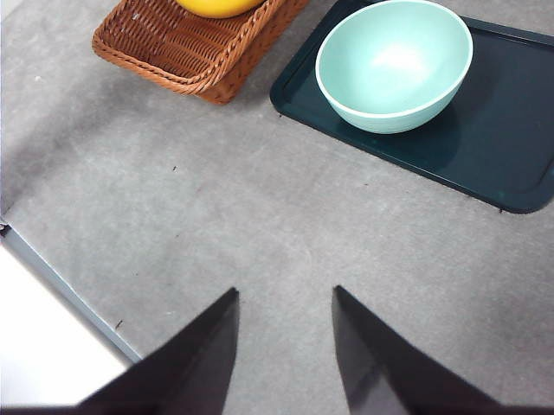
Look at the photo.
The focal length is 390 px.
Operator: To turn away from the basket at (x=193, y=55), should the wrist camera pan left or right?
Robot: right
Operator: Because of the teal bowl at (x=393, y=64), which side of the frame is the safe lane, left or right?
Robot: left
